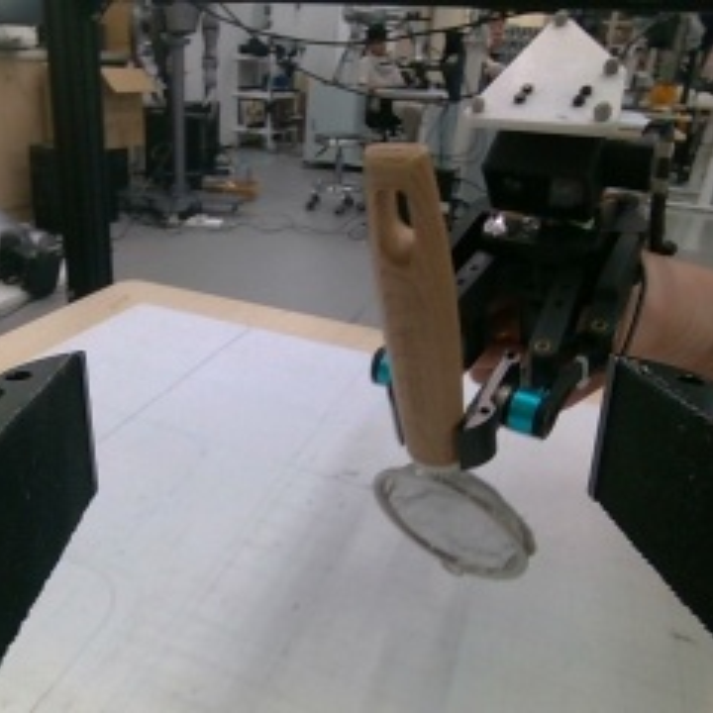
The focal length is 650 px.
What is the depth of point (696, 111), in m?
4.674
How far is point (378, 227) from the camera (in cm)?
17.0
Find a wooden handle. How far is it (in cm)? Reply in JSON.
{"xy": [408, 245], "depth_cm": 16.9}
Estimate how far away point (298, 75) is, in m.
5.160
